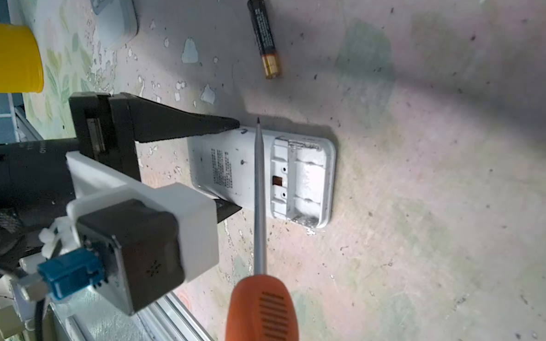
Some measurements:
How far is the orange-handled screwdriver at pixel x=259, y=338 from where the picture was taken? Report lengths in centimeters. 7.5 centimeters.
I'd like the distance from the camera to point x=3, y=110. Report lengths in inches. 24.8 inches.
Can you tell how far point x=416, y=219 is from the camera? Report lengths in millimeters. 169 millimeters.
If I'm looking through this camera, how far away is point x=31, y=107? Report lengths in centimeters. 57.1 centimeters.
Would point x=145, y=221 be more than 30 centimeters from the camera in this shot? Nope.
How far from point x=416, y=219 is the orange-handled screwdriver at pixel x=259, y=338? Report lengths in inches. 4.9 inches.
